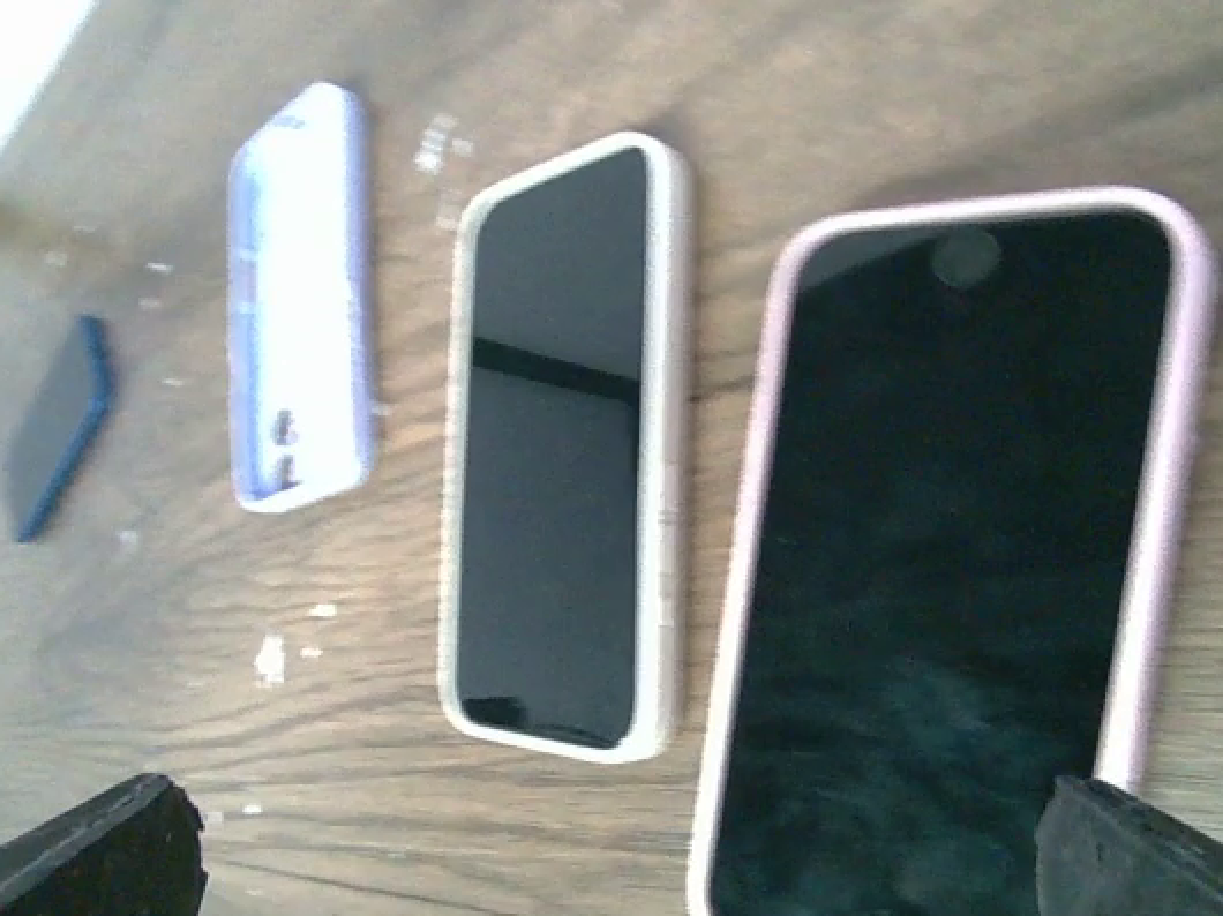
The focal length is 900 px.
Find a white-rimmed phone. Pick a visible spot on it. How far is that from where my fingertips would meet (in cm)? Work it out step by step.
Where the fingertips would meet: pixel (619, 832), depth: about 9.5 cm
White-rimmed phone: pixel (981, 368), depth: about 15.6 cm
Ahead = object depth - fingertip depth = 15.6 - 9.5 = 6.1 cm
Right of the fingertips: about 6.4 cm
Down from the fingertips: about -5.9 cm
Straight-line distance = sqrt(ahead^2 + right^2 + down^2) = sqrt(6.1^2 + 6.4^2 + (-5.9)^2) = 10.6 cm
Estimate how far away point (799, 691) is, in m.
0.175
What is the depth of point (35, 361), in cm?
60.1
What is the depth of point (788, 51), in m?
0.204
